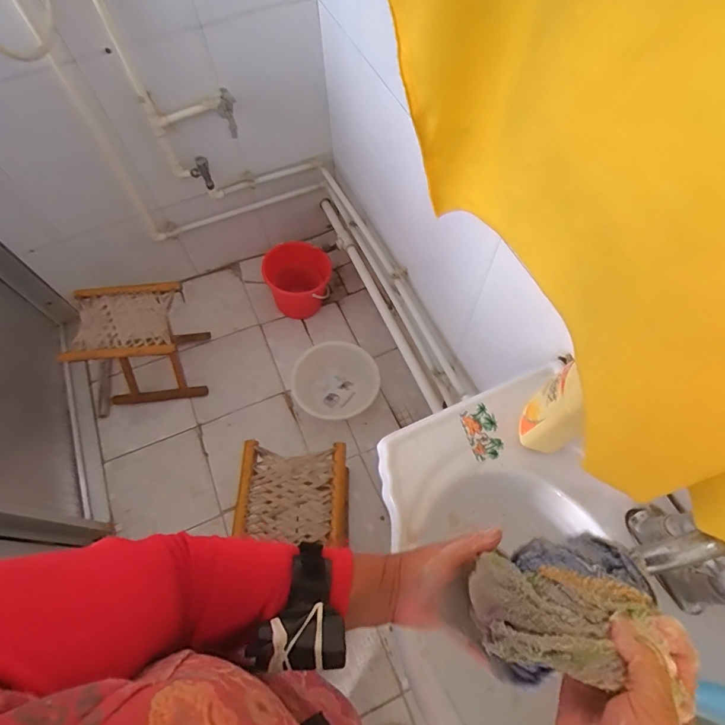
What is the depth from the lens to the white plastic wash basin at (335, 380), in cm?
148.8
